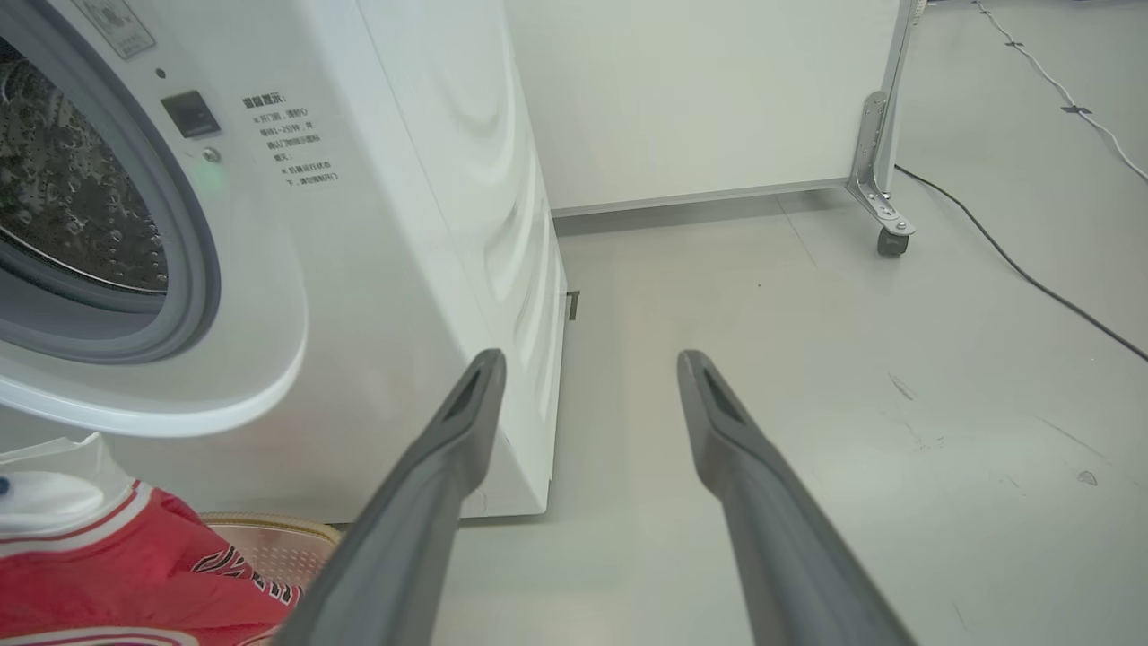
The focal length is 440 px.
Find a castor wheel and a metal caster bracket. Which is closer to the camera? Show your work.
Castor wheel: pixel (891, 243), depth ≈ 75.0 cm
Metal caster bracket: pixel (863, 180), depth ≈ 84.2 cm
Depths: 75.0 < 84.2
Closer to the camera: castor wheel
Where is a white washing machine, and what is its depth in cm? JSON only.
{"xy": [276, 230], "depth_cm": 26.2}
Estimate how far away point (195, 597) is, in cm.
28.3
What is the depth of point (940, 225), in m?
0.812
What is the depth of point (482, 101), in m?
0.432
